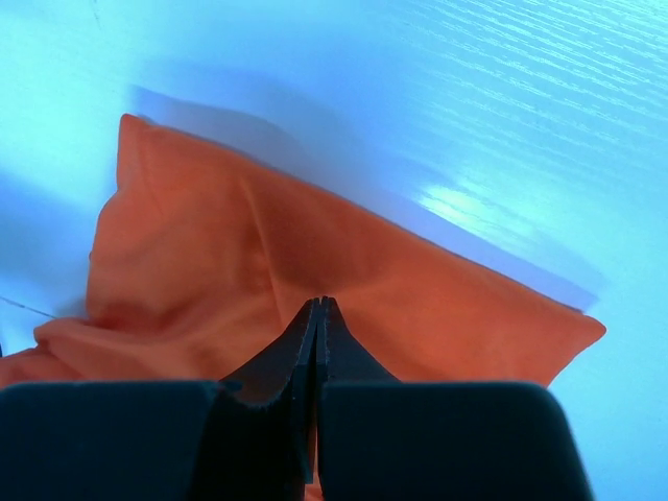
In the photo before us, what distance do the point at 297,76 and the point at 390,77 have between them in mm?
35

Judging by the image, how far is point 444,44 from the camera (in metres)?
0.14

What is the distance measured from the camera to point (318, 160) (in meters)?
0.17

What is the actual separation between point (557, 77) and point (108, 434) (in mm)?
163

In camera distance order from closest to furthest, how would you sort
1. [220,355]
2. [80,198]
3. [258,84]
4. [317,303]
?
[317,303] < [258,84] < [220,355] < [80,198]

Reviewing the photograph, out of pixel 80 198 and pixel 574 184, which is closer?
pixel 574 184

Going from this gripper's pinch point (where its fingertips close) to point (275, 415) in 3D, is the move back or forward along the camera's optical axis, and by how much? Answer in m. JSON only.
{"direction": "back", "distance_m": 0.104}

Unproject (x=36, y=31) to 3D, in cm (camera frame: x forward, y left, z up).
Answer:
(16.4, 12.0, 8.9)

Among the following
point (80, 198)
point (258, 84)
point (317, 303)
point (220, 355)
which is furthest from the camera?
point (80, 198)

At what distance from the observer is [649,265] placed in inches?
6.71

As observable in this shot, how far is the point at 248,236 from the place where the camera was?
16.7 cm

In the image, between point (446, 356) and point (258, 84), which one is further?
point (446, 356)

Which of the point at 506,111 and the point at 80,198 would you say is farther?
the point at 80,198

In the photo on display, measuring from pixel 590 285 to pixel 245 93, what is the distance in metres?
0.17

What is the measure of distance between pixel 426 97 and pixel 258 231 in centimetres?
8.2

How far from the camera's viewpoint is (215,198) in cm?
16.4

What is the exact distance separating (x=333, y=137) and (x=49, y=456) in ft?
0.49

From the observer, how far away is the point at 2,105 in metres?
0.18

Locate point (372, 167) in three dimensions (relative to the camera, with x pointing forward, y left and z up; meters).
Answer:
(0.169, -0.015, 0.035)

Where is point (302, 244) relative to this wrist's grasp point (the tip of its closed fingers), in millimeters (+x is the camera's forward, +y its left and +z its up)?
(17, 8, 23)

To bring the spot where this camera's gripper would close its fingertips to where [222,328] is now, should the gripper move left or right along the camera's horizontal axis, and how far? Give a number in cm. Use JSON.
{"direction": "left", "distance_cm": 4.3}

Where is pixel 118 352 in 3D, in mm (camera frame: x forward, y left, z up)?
(191, 102, -46)

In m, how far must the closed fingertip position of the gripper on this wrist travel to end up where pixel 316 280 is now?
0.02

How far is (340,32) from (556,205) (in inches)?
4.19

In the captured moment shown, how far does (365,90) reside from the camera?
154 millimetres

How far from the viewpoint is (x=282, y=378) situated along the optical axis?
0.08m

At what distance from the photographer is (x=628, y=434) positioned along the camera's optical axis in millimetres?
221
